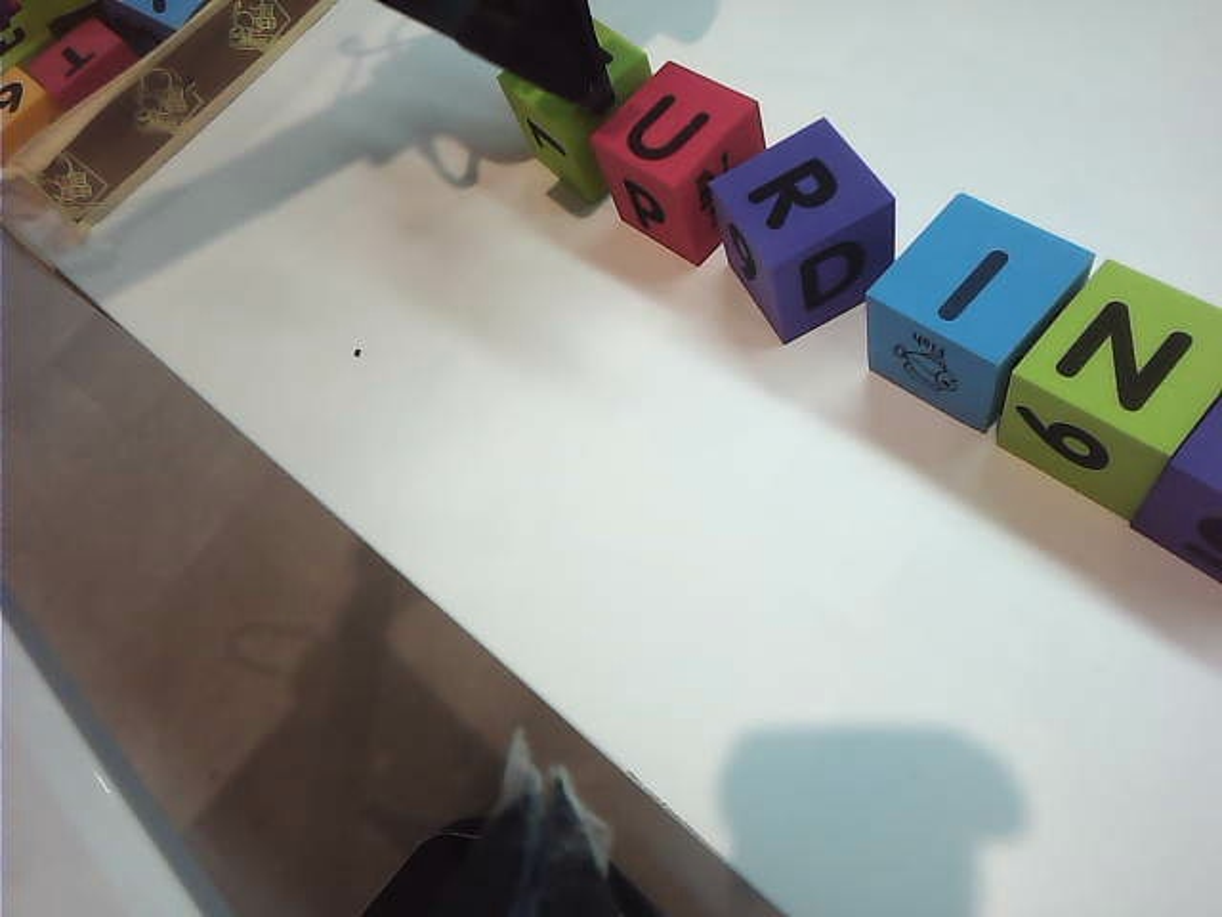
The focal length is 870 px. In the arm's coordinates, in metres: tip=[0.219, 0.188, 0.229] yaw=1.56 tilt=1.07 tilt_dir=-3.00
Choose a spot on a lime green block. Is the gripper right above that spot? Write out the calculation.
Lime green block: pixel (1100, 405)
Spot straight below the gripper: (770, 891)
Offset right in the image ≈ 0.110 m
Offset up in the image ≈ 0.127 m
Image right, in the arm's axes = (cos(yaw), sin(yaw)) = (cos(1.56), sin(1.56)) = (0.011, 1.000)
Image up, in the arm's axes = (-sin(yaw), cos(yaw)) = (-1.000, 0.011)
Move = offset right × image right + offset up × image up = 0.110 × (0.011, 1.000) + 0.127 × (-1.000, 0.011) = (-0.126, 0.111) m
Target = tip + move = (0.219, 0.188) + (-0.126, 0.111) = (0.093, 0.299) m
Distance to move = √((-0.126)² + 0.111²) = 0.168 m
Lined up (within 0.02 m)? 0.168 ≥ 0.02, so no
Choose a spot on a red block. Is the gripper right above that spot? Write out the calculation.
Red block: pixel (684, 128)
Spot straight below the gripper: (770, 891)
Offset right in the image ≈ -0.012 m
Offset up in the image ≈ 0.271 m
Image right, in the arm's axes = (cos(yaw), sin(yaw)) = (cos(1.56), sin(1.56)) = (0.011, 1.000)
Image up, in the arm's axes = (-sin(yaw), cos(yaw)) = (-1.000, 0.011)
Move = offset right × image right + offset up × image up = -0.012 × (0.011, 1.000) + 0.271 × (-1.000, 0.011) = (-0.271, -0.009) m
Target = tip + move = (0.219, 0.188) + (-0.271, -0.009) = (-0.052, 0.179) m
Distance to move = √((-0.271)² + (-0.009)²) = 0.271 m
Lined up (within 0.02 m)? 0.271 ≥ 0.02, so no
